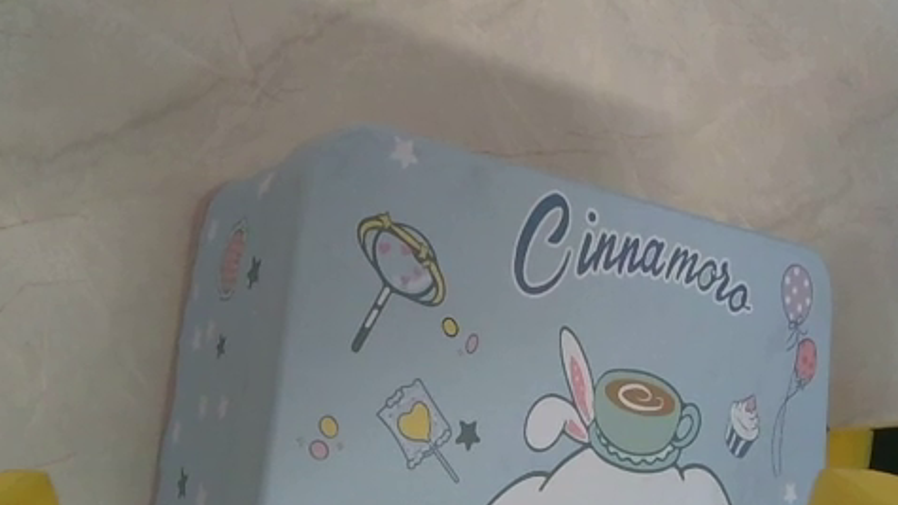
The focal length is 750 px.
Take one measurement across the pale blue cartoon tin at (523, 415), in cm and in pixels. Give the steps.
Real size ≈ 18.2 cm
Edge pixels: (170, 400), (824, 428)
Apparent size = √((824 - 170)² + (428 - 400)²) = 655 px
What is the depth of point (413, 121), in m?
0.235
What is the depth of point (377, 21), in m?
0.231
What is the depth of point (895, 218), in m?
0.406
